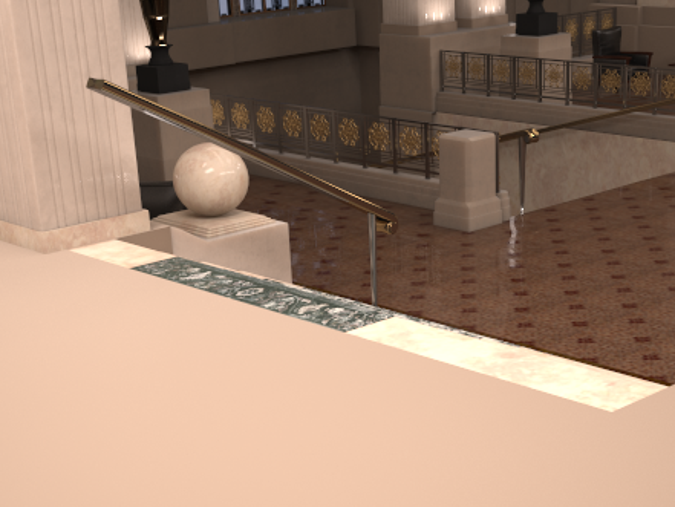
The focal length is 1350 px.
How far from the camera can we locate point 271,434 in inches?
203

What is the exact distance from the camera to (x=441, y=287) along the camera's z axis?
10.5 metres

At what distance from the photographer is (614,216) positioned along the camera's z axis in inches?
494

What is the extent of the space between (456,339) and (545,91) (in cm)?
1255

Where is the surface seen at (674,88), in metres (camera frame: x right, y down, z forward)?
(3.90, -1.89, 16.00)

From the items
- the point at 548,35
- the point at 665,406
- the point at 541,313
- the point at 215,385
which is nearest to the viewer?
the point at 665,406

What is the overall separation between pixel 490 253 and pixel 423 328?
5182mm

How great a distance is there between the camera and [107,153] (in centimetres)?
830

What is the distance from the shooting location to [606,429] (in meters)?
5.04

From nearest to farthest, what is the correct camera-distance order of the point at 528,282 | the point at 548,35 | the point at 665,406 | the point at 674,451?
the point at 674,451, the point at 665,406, the point at 528,282, the point at 548,35

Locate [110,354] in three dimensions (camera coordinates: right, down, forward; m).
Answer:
(-1.03, 0.46, 6.21)

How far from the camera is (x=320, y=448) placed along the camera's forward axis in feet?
16.4

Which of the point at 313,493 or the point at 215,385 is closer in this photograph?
the point at 313,493

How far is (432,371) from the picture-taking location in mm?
5773

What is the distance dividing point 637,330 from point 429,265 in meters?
2.33

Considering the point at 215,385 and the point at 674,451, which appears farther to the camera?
the point at 215,385

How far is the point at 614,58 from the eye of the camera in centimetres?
1971

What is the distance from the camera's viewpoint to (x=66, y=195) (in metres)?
8.15

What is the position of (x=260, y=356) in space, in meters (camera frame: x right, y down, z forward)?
(-0.34, 0.46, 6.08)

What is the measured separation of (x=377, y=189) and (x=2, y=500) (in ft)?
30.4

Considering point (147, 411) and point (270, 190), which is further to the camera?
point (270, 190)

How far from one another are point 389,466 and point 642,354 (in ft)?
14.3

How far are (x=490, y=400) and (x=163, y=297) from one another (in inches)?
89.8
